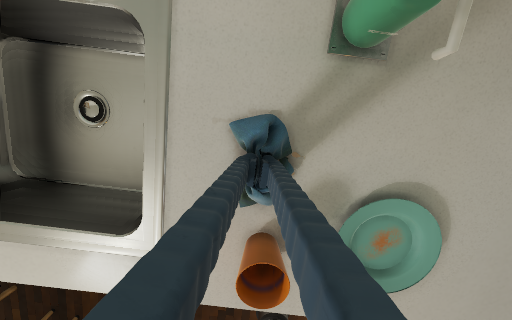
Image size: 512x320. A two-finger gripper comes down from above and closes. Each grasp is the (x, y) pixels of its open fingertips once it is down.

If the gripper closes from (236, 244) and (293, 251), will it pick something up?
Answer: No

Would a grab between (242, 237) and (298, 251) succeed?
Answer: No

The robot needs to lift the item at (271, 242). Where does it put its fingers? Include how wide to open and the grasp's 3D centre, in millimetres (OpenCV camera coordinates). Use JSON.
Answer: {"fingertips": [[233, 270], [291, 269]], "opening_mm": 90, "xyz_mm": [10, 169, 291]}

